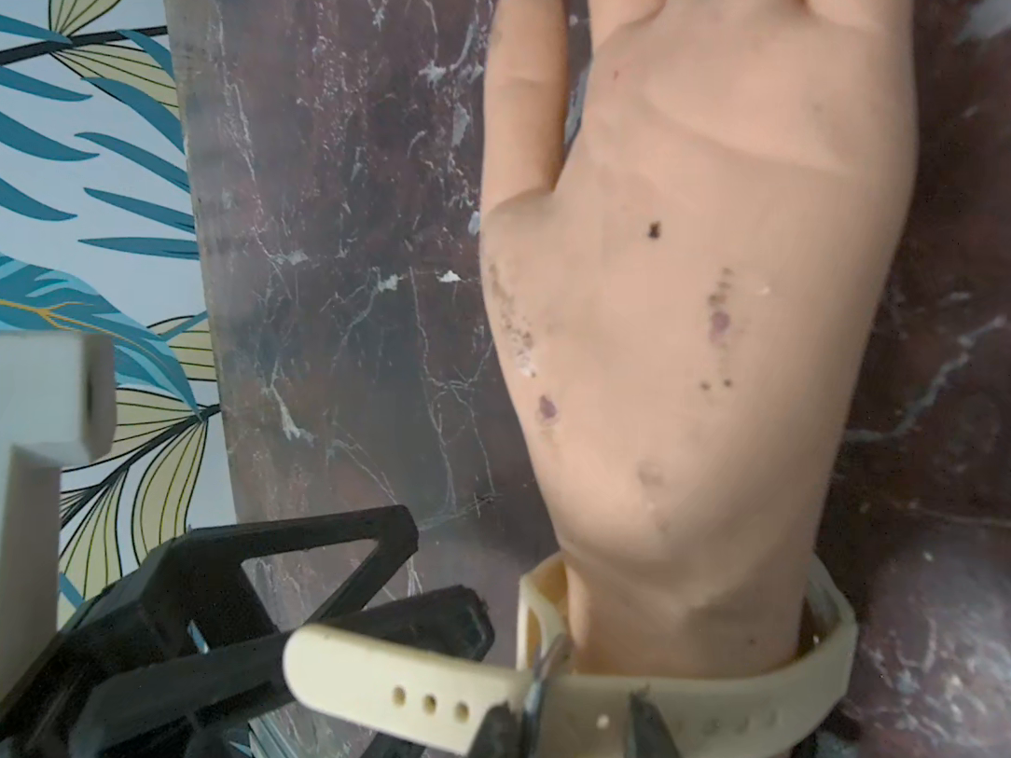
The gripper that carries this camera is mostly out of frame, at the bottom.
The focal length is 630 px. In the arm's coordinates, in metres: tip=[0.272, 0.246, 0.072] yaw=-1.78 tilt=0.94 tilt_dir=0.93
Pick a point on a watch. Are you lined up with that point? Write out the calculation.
Watch: at (750, 719)
Where the gripper would land, going straight down: (570, 737)
Offset right in the image ≈ 0.015 m
Offset up in the image ≈ 0.001 m
Image right, in the arm's axes = (cos(yaw), sin(yaw)) = (cos(-1.78), sin(-1.78)) = (-0.208, -0.978)
Image up, in the arm's axes = (-sin(yaw), cos(yaw)) = (0.978, -0.208)
Move = offset right × image right + offset up × image up = 0.015 × (-0.208, -0.978) + 0.001 × (0.978, -0.208) = (-0.002, -0.015) m
New position = tip + move = (0.272, 0.246) + (-0.002, -0.015) = (0.270, 0.231) m
Distance to move = √((-0.002)² + (-0.015)²) = 0.015 m
Lined up (within 0.02 m)? 0.015 < 0.02, so yes
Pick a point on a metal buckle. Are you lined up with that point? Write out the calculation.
Metal buckle: at (538, 680)
Where the gripper would land, going straight down: (570, 737)
Offset right in the image ≈ -0.004 m
Offset up in the image ≈ 0.007 m
Image right, in the arm's axes = (cos(yaw), sin(yaw)) = (cos(-1.78), sin(-1.78)) = (-0.208, -0.978)
Image up, in the arm's axes = (-sin(yaw), cos(yaw)) = (0.978, -0.208)
Move = offset right × image right + offset up × image up = -0.004 × (-0.208, -0.978) + 0.007 × (0.978, -0.208) = (0.008, 0.002) m
New position = tip + move = (0.272, 0.246) + (0.008, 0.002) = (0.280, 0.248) m
Distance to move = √(0.008² + 0.002²) = 0.008 m
Lined up (within 0.02 m)? 0.008 < 0.02, so yes
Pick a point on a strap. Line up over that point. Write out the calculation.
Strap: at (385, 683)
Where the gripper would land, going straight down: (570, 737)
Offset right in the image ≈ -0.022 m
Offset up in the image ≈ 0.004 m
Image right, in the arm's axes = (cos(yaw), sin(yaw)) = (cos(-1.78), sin(-1.78)) = (-0.208, -0.978)
Image up, in the arm's axes = (-sin(yaw), cos(yaw)) = (0.978, -0.208)
Move = offset right × image right + offset up × image up = -0.022 × (-0.208, -0.978) + 0.004 × (0.978, -0.208) = (0.008, 0.021) m
New position = tip + move = (0.272, 0.246) + (0.008, 0.021) = (0.280, 0.267) m
Distance to move = √(0.008² + 0.021²) = 0.022 m
Lined up already (within 0.02 m)? 0.022 ≥ 0.02, so no
